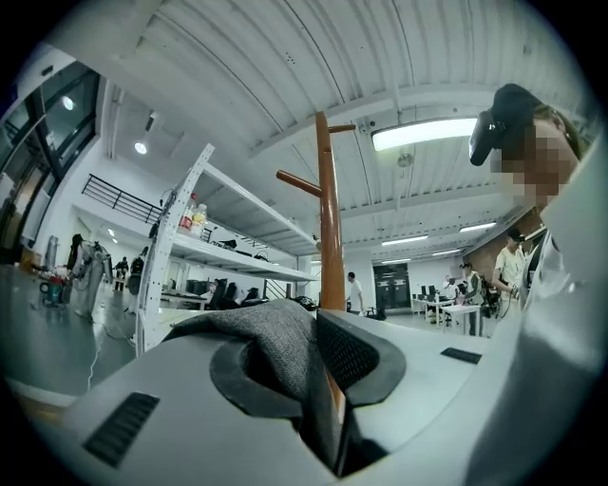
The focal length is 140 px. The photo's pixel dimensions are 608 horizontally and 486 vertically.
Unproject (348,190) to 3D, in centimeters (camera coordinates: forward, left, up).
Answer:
(234.2, -78.3, 90.6)

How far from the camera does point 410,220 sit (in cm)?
309.8

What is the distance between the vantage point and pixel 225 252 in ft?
2.269

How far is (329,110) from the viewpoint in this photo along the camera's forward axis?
1102 mm

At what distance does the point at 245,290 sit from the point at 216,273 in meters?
1.740

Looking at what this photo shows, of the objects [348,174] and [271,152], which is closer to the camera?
[271,152]

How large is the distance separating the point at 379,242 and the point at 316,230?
91.22 inches

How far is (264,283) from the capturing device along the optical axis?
13.799 feet

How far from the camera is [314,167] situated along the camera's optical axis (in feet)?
6.270

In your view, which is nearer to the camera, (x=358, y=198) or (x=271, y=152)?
(x=271, y=152)

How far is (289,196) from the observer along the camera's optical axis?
2.571 meters

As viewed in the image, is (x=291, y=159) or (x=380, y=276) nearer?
(x=291, y=159)

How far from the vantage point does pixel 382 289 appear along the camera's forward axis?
5346mm

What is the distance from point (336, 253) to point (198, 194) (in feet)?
3.597

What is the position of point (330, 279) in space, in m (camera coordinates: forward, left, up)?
(0.178, -0.035, -0.047)

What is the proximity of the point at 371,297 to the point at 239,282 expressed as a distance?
4.807 metres

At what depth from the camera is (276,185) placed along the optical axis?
2.276 meters

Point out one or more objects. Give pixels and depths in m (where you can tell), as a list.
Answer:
- pole (331,237): 0.196 m
- peg (299,179)
